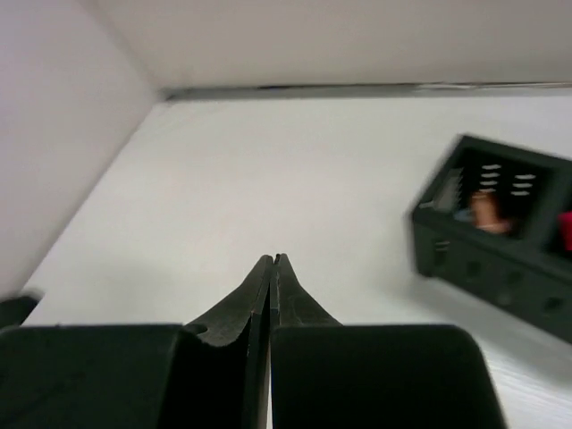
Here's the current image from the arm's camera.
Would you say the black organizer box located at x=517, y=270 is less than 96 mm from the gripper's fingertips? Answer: No.
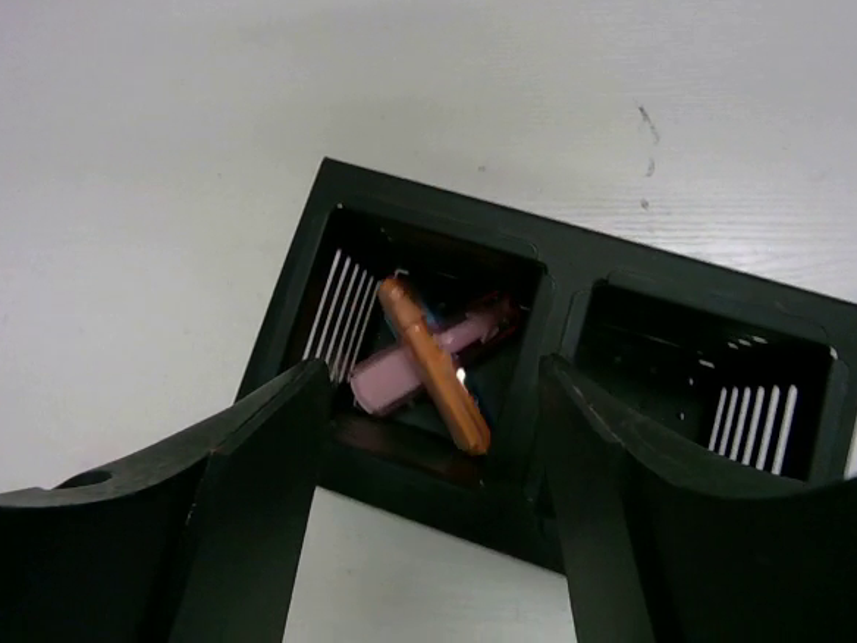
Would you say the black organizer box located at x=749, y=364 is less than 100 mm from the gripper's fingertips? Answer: No.
